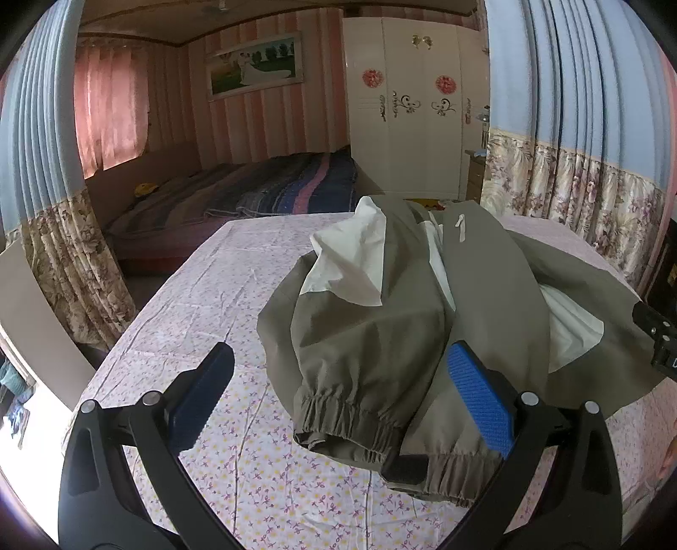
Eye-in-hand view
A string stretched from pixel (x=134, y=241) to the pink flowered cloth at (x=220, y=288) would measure 6.0 feet.
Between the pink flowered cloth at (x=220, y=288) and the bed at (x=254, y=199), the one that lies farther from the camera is the bed.
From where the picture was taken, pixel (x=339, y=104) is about 9.1 feet away.
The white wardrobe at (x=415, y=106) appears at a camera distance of 7.3 feet.
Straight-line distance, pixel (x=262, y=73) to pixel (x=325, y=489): 12.2 feet.
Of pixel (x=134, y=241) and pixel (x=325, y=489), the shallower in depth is pixel (x=325, y=489).
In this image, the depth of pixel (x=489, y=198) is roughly 2.2 feet.
